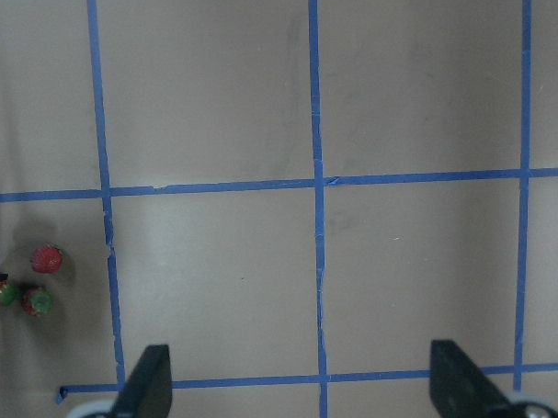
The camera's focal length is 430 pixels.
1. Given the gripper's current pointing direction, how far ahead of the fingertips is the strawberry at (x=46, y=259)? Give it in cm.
29.8 centimeters
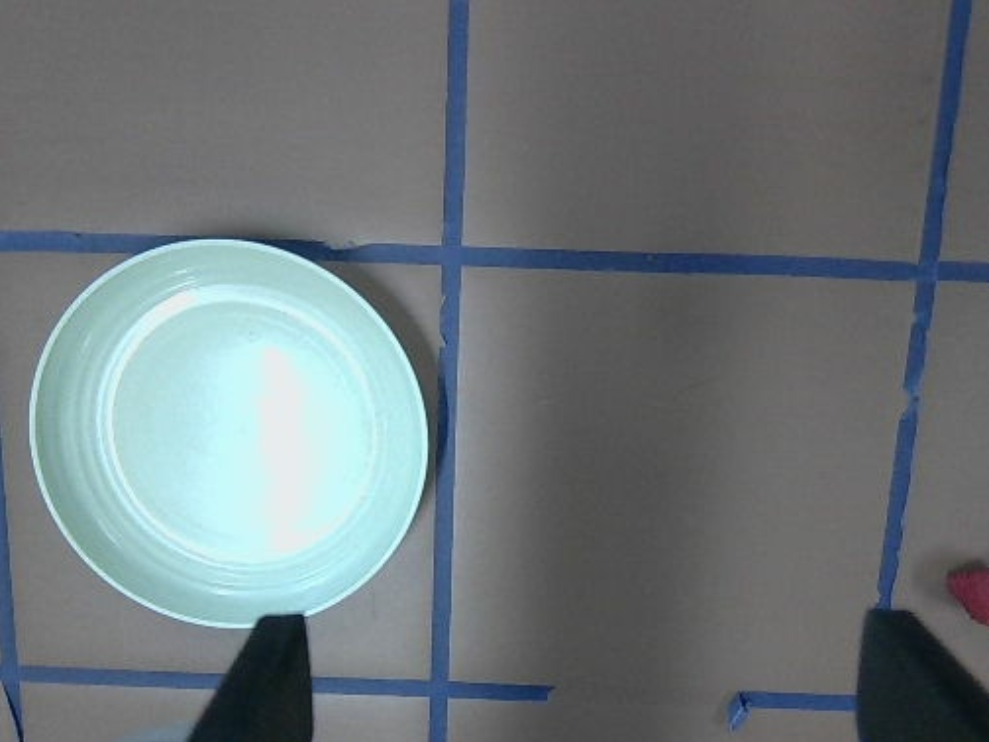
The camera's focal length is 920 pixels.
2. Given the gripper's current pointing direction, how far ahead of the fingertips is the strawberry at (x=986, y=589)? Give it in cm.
29.9 centimeters
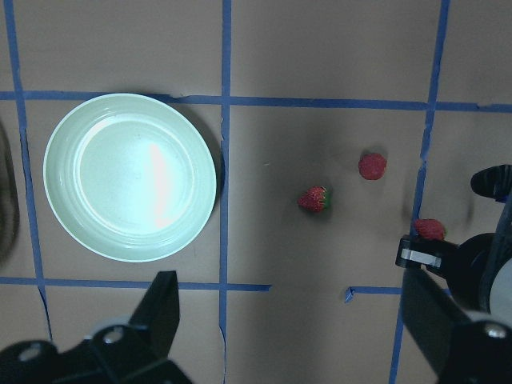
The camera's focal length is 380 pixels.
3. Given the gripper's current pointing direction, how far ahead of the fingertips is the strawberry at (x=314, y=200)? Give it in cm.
26.9 centimeters
